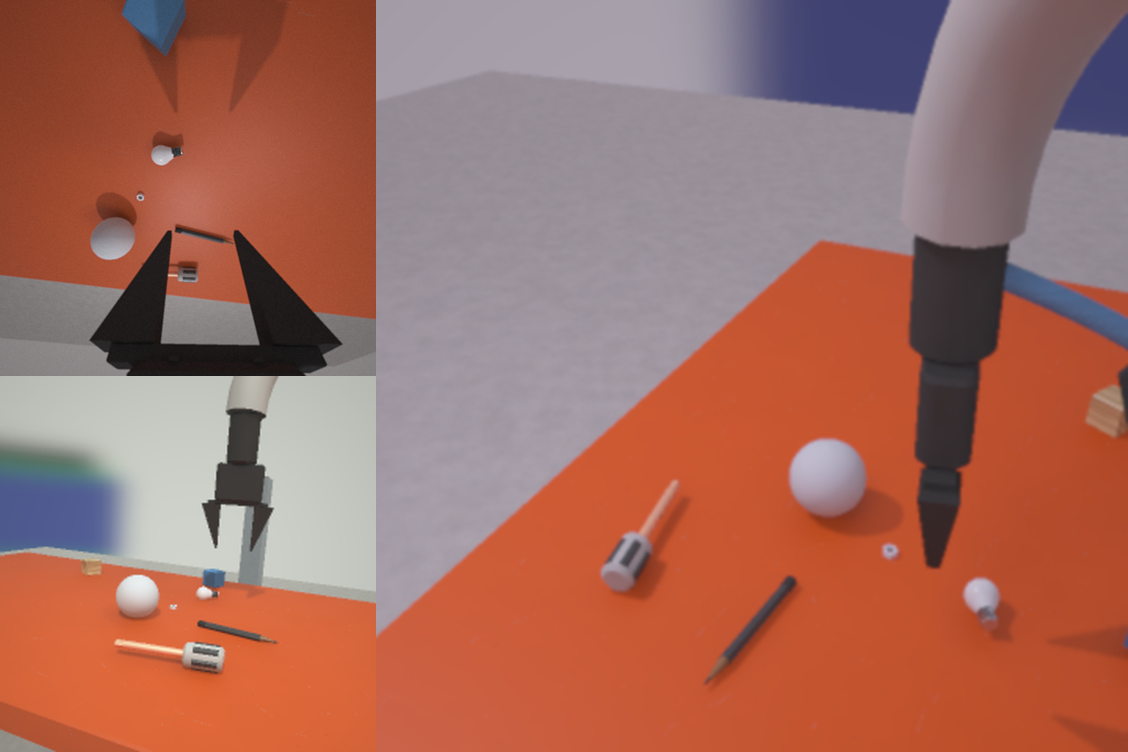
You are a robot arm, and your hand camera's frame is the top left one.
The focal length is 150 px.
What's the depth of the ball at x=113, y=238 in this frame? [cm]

around 21.1cm

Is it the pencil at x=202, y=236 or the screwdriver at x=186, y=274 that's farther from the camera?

the screwdriver

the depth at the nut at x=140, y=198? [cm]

around 23.4cm

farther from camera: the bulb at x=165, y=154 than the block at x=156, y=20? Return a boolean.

true

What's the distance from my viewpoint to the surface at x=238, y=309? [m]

around 2.182m

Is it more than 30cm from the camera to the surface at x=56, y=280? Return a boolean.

true

